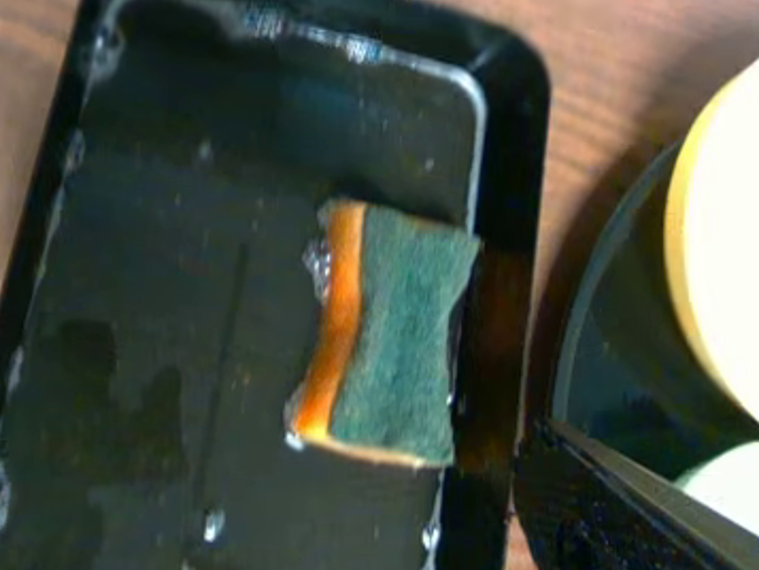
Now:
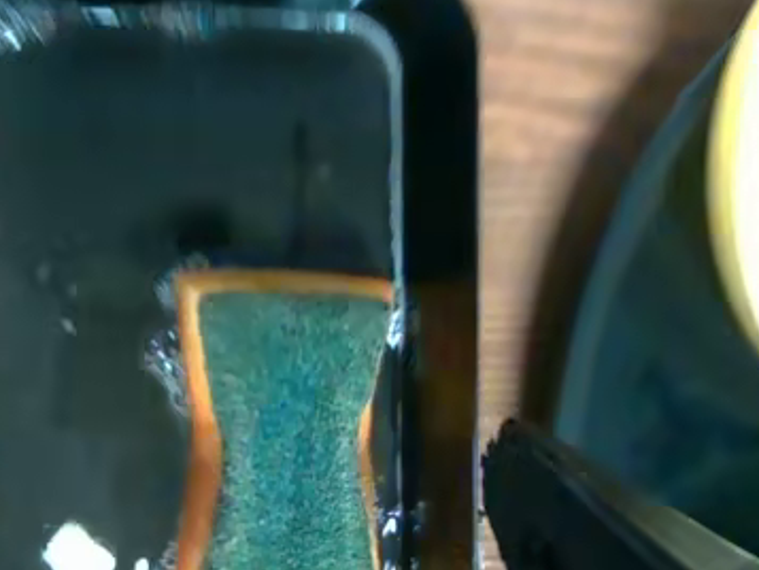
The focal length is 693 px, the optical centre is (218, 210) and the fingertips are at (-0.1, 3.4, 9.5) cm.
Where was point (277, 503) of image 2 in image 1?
[389, 357]
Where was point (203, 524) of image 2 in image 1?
[340, 359]
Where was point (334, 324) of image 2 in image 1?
[443, 245]
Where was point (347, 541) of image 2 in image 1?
[435, 383]
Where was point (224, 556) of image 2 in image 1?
[359, 376]
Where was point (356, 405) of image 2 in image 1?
[451, 296]
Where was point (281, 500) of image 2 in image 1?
[391, 357]
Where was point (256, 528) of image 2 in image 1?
[378, 367]
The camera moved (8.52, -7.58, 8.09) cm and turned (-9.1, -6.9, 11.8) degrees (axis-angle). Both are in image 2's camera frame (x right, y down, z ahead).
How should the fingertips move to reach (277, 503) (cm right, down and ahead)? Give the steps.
Same point in image 1: (389, 357)
Lens distortion: small
Corrected for the turn = (389, 357) rotated by (9.1, 6.9, -11.8) degrees = (493, 202)
Shift in y = 202 - 503 = -301 px
Pixels from centre = 202 - 210 = -8 px
Depth = (focal length * move down - pixels from centre * move ahead) / shift = (693 * (-7.58) - (-8) * 8.09) / (-301) = (-5252.94 - (-64.72)) / (-301) = -5188.22 / (-301) = 17.2 cm
Right of the camera = (x - centre x) * depth / focal length = (277 - 218) * 17.2 / 693 = 1.5 cm
Down from the camera = (y - centre y) * depth / focal length = (503 - 210) * 17.2 / 693 = 7.3 cm
From the fingertips = (right, down, depth) - fingertips = (1.5, 7.3, 17.2) - (-0.1, 3.4, 9.5) = (1.6, 3.9, 7.7) cm
Between the fingers? no
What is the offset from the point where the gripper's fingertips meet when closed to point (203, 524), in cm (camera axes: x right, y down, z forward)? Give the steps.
Same point in image 1: (340, 359)
Lens distortion: small
Corrected for the turn = (340, 359) rotated by (9.1, 6.9, -11.8) degrees = (442, 213)
Shift in y = 213 - 524 = -311 px
Pixels from centre = 213 - 210 = 3 px
Depth = (focal length * move down - pixels from centre * move ahead) / shift = (693 * (-7.58) - 3 * 8.09) / (-311) = (-5252.94 - 24.27) / (-311) = -5277.21 / (-311) = 17.0 cm
Right of the camera = (x - centre x) * depth / focal length = (203 - 218) * 17.0 / 693 = -0.4 cm
Down from the camera = (y - centre y) * depth / focal length = (524 - 210) * 17.0 / 693 = 7.7 cm
From the fingertips = (right, down, depth) - fingertips = (-0.4, 7.7, 17.0) - (-0.1, 3.4, 9.5) = (-0.3, 4.3, 7.5) cm
Between the fingers? no
